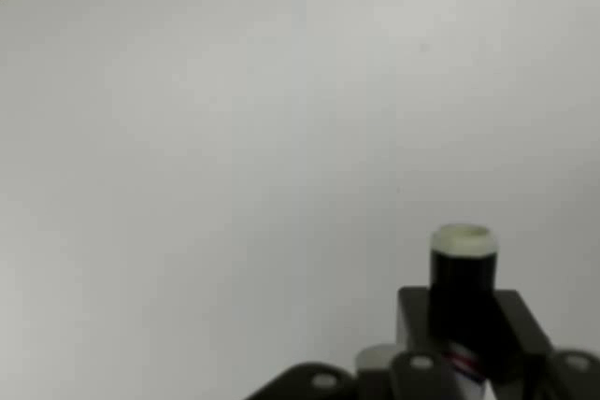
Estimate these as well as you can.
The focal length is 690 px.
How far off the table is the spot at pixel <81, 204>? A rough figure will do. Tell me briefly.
It's 0 centimeters up.
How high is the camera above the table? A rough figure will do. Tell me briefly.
The camera is at 30 centimeters.
